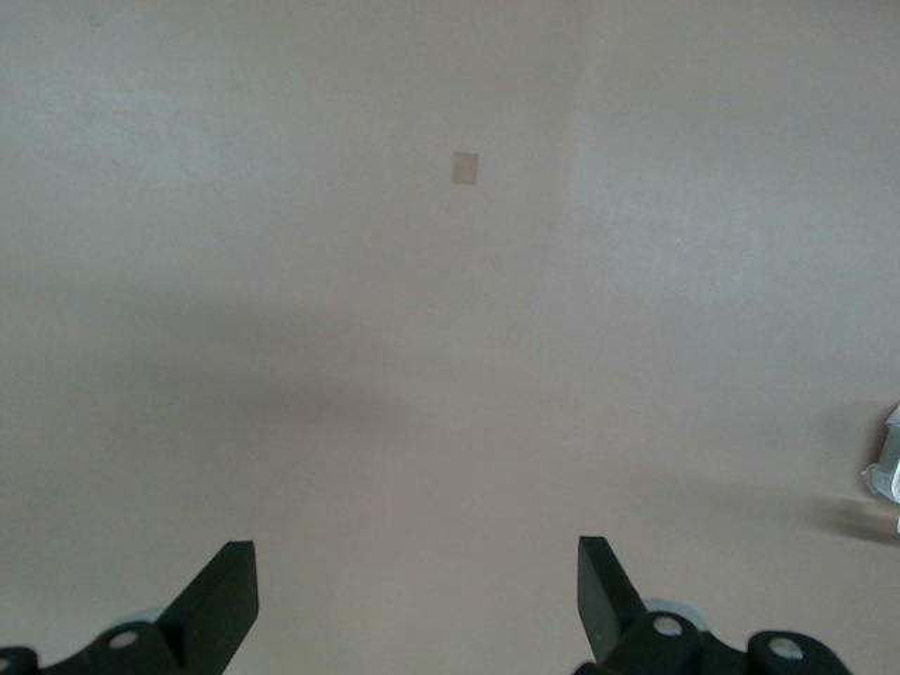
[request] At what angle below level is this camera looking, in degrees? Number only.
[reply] 82
